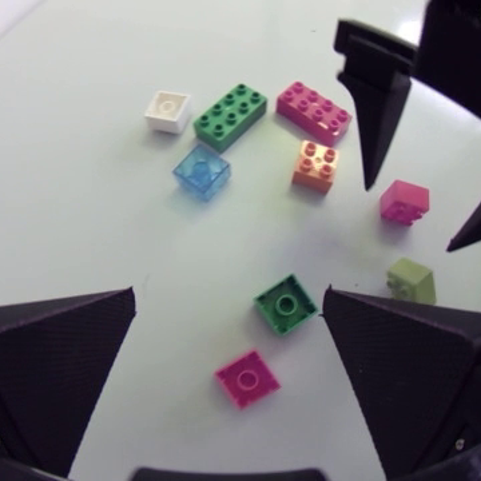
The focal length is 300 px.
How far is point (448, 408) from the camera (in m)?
0.04
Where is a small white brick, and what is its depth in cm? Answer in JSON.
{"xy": [167, 114], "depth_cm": 25.0}
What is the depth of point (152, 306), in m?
0.21
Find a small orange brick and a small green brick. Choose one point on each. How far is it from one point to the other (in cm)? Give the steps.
Small orange brick: at (315, 165), depth ≈ 22.4 cm
Small green brick: at (233, 114), depth ≈ 24.2 cm
Gap across the image ≈ 7.8 cm
Depth gap = 24.2 - 22.4 = 1.8 cm
Distance = √(gap across the image² + depth gap²) = √(7.8² + 1.8²) = 8.0 cm
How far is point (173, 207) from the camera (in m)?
0.24
